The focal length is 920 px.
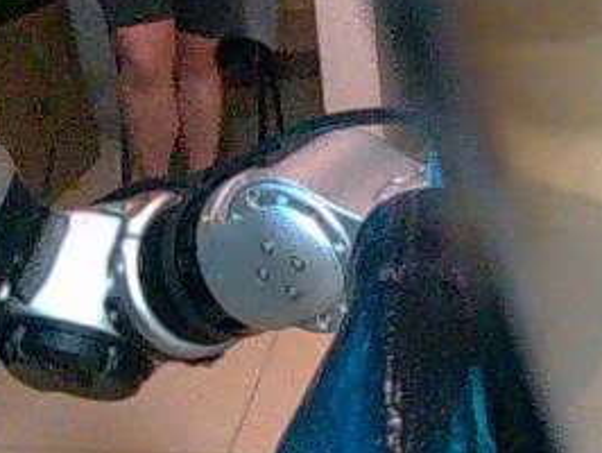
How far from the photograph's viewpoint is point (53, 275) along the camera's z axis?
35.5cm

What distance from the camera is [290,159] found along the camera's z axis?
30.4 cm

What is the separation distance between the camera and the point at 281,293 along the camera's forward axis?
12.15 inches

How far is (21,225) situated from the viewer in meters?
0.360

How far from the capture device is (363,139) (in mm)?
315

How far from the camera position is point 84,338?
352 millimetres

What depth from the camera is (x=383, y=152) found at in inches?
12.27
